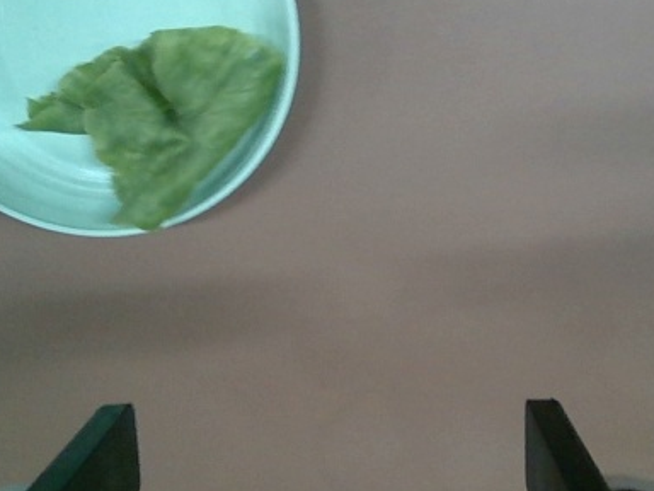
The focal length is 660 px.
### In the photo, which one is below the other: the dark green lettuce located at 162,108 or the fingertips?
the fingertips

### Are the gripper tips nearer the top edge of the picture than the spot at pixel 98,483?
yes

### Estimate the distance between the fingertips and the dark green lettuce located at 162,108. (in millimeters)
197 mm

